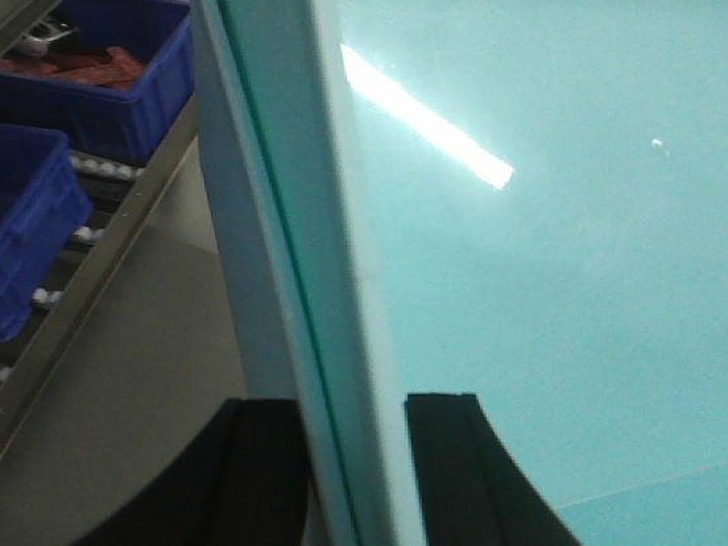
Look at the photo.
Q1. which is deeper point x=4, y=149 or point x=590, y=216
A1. point x=4, y=149

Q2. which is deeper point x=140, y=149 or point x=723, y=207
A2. point x=140, y=149

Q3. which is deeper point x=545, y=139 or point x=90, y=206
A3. point x=90, y=206

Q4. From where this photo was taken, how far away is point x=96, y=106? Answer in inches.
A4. 45 in

